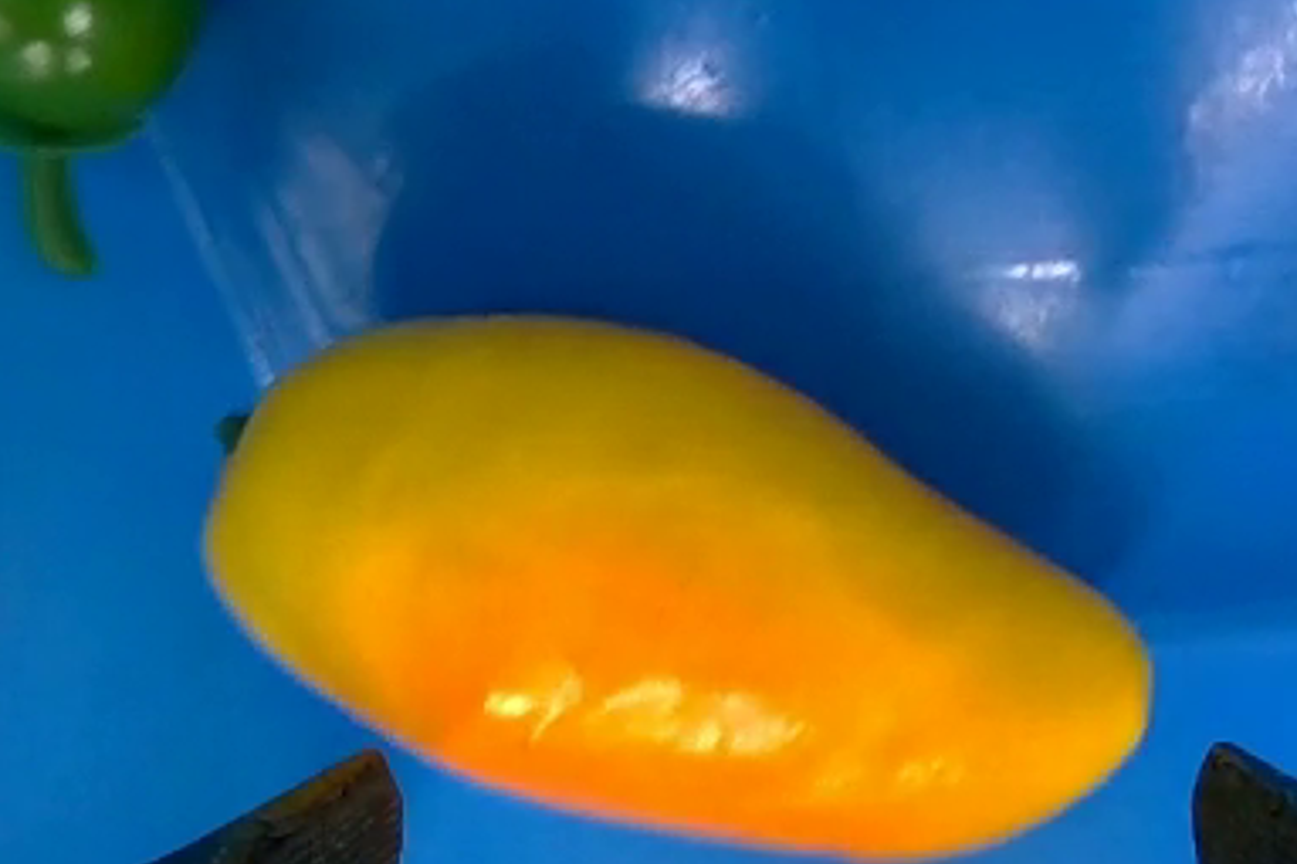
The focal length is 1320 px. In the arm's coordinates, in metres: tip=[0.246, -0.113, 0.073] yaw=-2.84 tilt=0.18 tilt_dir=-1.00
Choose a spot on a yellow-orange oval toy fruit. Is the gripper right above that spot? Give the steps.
Yellow-orange oval toy fruit: pixel (580, 557)
Where the gripper would land: (783, 757)
Gap right in the picture ≈ -0.020 m
Gap up in the picture ≈ 0.026 m
Picture right, in the arm's axes = (cos(yaw), sin(yaw)) = (cos(-2.84), sin(-2.84)) = (-0.955, -0.297)
Picture up, in the arm's axes = (-sin(yaw), cos(yaw)) = (0.297, -0.955)
Move = gap right * picture right + gap up * picture up = -0.020 * (-0.955, -0.297) + 0.026 * (0.297, -0.955) = (0.027, -0.019) m
New position = tip + move = (0.246, -0.113) + (0.027, -0.019) = (0.273, -0.132) m
Distance to move = sqrt(0.027^2 + (-0.019)^2) = 0.033 m
Lined up (within 0.02 m)? 0.033 >= 0.02, so no
